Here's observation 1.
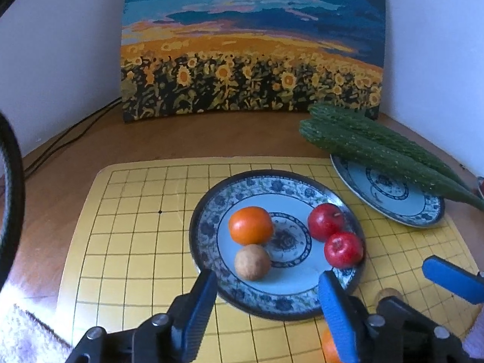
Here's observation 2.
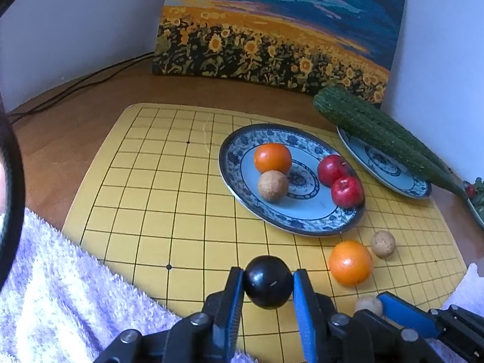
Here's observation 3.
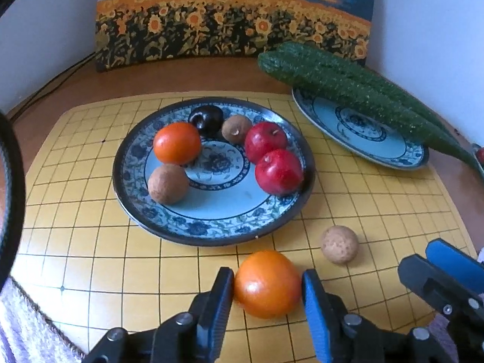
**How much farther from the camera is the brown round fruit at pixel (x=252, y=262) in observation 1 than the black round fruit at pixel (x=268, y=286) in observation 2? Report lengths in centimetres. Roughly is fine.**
4

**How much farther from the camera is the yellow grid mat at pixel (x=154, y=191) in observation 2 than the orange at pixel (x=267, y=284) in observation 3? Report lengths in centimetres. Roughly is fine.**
7

